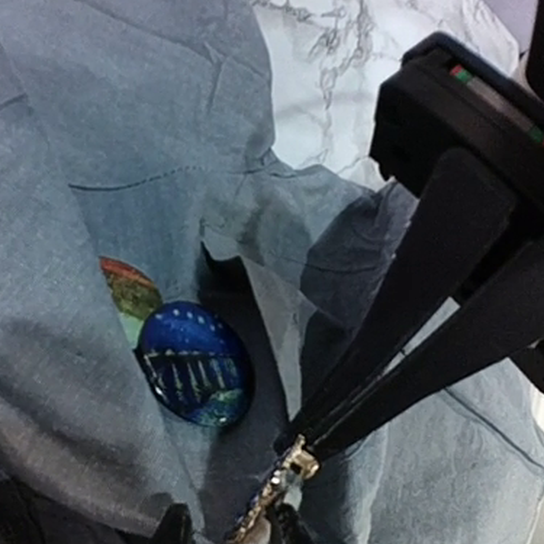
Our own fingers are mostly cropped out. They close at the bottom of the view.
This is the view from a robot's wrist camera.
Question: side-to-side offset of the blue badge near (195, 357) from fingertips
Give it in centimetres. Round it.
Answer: left 1

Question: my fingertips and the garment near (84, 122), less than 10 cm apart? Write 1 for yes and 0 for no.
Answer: 0

